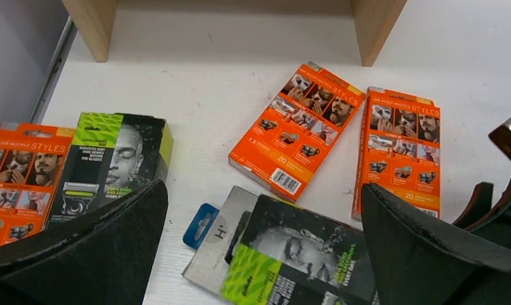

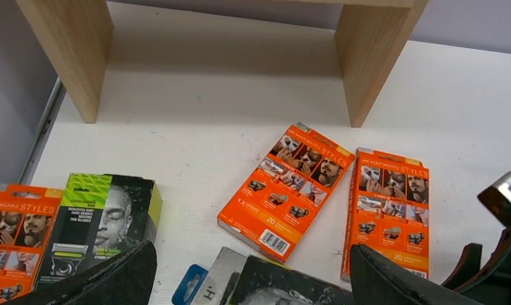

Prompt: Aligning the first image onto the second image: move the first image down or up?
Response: Down.

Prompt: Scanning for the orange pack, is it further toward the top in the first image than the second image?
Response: Yes.

